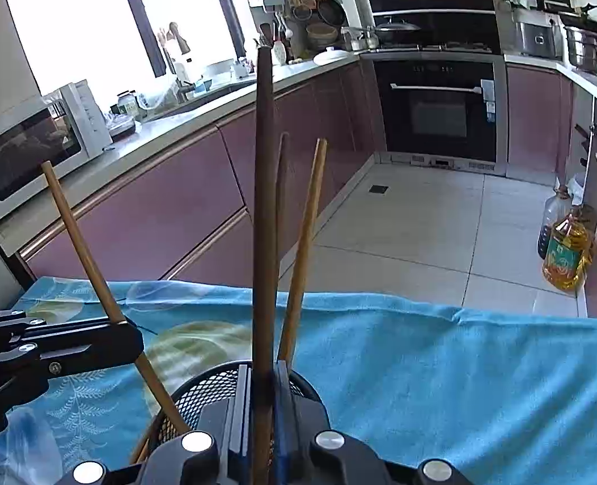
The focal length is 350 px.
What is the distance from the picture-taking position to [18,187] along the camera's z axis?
0.716 metres

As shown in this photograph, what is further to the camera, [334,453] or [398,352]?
[398,352]

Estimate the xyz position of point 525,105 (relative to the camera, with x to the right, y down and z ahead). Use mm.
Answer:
(1344, -849, 1621)

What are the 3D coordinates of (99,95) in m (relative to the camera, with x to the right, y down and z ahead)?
(-0.885, -0.721, 1.325)

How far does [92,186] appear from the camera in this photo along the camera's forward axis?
742 millimetres

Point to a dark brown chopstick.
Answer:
(263, 215)

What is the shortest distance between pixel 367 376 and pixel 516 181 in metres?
2.210

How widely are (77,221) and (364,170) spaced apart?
6.197ft

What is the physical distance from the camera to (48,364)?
0.099 meters

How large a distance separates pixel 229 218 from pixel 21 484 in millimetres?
1048

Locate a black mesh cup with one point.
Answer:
(199, 399)

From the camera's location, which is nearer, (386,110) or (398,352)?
(398,352)

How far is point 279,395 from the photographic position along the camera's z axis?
0.096 metres

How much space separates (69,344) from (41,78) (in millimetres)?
1516

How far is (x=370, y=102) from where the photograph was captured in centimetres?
216.1

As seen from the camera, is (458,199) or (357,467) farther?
(458,199)

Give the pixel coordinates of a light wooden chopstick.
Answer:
(84, 251)

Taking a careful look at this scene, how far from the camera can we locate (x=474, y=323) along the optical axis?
277 millimetres

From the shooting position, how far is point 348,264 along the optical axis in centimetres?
156.7

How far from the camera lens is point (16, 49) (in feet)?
2.777
